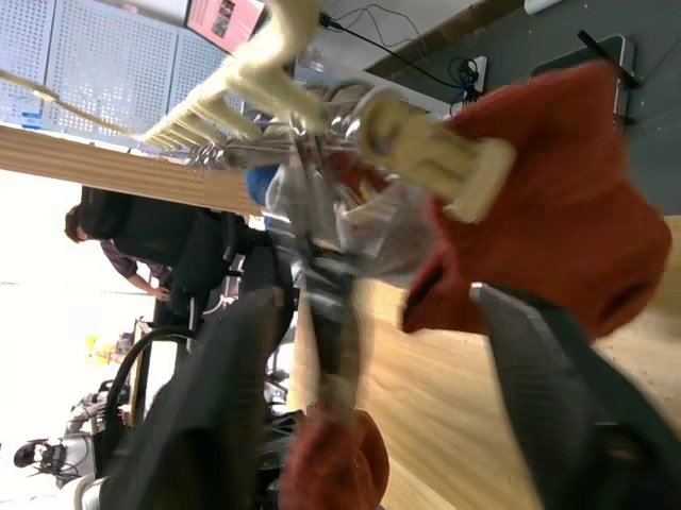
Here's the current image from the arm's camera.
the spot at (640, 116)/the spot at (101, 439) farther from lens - the spot at (640, 116)
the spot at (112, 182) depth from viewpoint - 469 millimetres
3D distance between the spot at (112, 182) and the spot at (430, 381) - 410 millimetres
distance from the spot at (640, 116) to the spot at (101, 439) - 1073 millimetres
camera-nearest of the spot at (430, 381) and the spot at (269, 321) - the spot at (269, 321)
